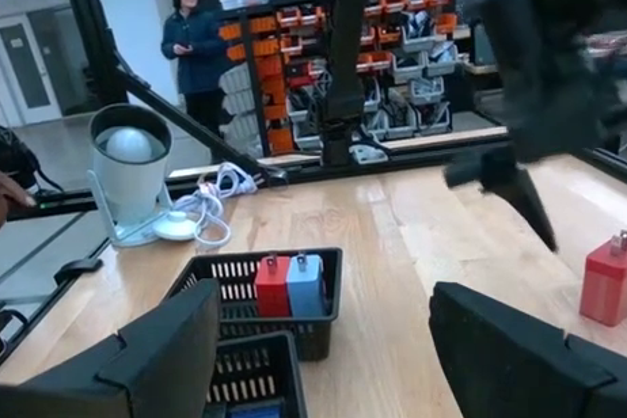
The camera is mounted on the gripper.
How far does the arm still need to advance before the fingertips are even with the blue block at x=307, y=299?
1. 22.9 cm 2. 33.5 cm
1. 22.9 cm

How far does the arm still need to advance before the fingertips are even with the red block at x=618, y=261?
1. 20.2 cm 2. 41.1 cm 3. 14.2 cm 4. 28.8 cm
1. 20.2 cm

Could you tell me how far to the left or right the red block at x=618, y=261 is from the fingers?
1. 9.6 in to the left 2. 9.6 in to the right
2. 9.6 in to the right

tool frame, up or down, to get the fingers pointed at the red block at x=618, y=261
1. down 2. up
1. down

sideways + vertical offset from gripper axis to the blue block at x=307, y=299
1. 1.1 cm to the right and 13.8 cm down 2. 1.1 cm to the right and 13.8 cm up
1. 1.1 cm to the right and 13.8 cm down

